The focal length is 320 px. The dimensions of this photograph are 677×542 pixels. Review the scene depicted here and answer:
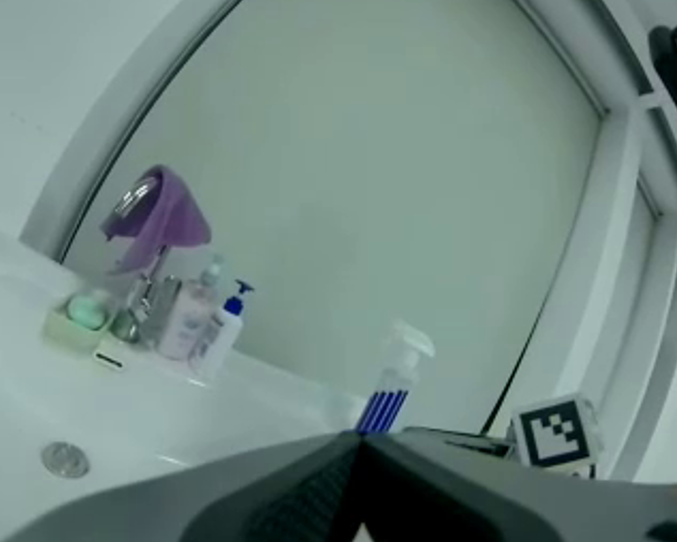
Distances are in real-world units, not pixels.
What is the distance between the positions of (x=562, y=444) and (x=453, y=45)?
122.6cm

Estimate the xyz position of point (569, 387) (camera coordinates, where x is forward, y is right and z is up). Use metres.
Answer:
(1.081, 0.928, -0.476)

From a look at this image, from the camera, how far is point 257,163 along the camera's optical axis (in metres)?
0.78

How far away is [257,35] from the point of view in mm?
747

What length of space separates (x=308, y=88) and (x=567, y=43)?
4.497 ft

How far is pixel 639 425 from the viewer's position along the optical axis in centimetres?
175.1

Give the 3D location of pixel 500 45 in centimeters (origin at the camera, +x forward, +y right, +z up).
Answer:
(104.4, 63.1, 90.9)

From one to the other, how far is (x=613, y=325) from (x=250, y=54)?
218.1 centimetres

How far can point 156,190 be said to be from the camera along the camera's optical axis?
0.39 meters

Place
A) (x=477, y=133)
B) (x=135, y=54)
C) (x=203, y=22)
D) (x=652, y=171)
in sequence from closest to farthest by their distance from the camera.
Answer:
(x=135, y=54) → (x=203, y=22) → (x=477, y=133) → (x=652, y=171)

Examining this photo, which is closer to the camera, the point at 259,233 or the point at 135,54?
the point at 135,54

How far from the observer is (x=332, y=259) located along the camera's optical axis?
872 millimetres

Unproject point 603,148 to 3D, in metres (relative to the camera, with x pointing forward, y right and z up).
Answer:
(1.289, 1.340, 0.640)

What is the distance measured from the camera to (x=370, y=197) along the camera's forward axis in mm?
897

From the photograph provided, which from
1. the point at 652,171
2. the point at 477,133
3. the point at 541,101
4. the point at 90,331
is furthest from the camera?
the point at 652,171

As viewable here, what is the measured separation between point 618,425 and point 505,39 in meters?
2.15

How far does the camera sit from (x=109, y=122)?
22.72 inches

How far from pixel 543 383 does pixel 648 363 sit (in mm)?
1095

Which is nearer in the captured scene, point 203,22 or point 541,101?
point 203,22

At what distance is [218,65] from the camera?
0.72 m

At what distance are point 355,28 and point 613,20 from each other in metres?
1.39

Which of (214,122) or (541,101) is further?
(541,101)

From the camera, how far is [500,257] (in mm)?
1108
